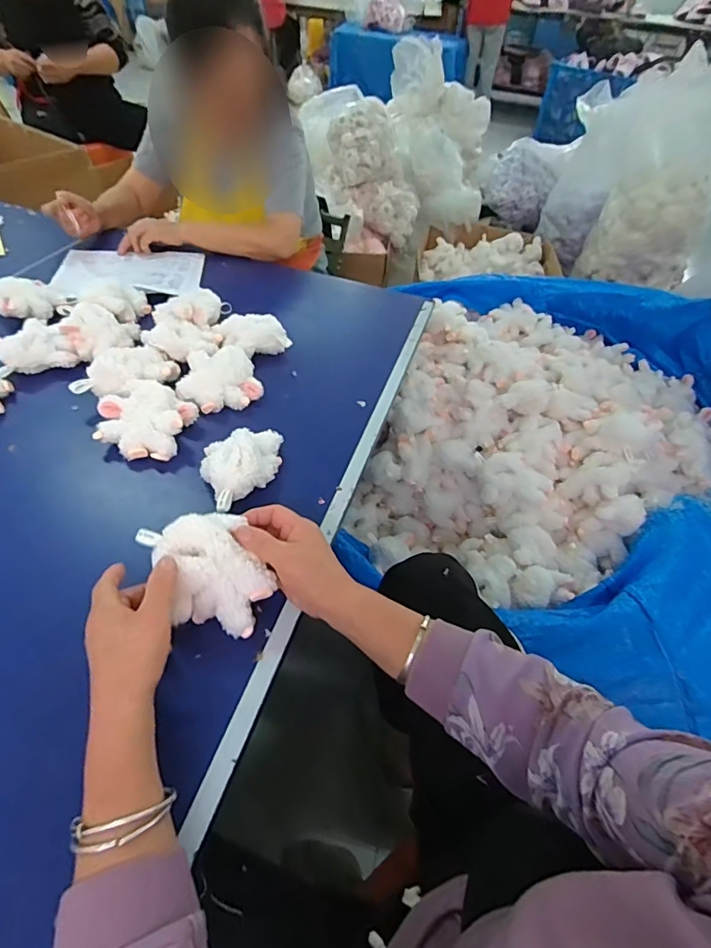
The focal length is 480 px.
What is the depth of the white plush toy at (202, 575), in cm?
47.2
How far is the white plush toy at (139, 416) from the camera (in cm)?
65.9
